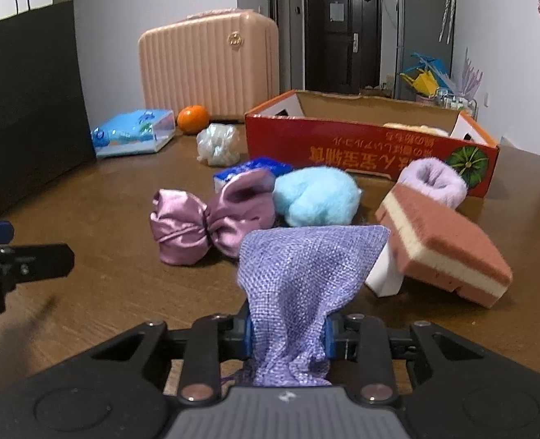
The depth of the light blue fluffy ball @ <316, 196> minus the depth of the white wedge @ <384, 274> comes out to 2.9 inches.
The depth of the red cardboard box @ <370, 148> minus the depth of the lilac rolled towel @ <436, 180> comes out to 3.7 inches.
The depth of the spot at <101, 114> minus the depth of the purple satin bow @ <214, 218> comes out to 126.1 inches.
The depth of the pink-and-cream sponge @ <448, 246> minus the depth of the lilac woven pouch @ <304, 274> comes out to 1.3 inches.
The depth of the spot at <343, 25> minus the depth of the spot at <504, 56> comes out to 109.8 inches.
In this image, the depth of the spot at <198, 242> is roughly 9.3 inches.
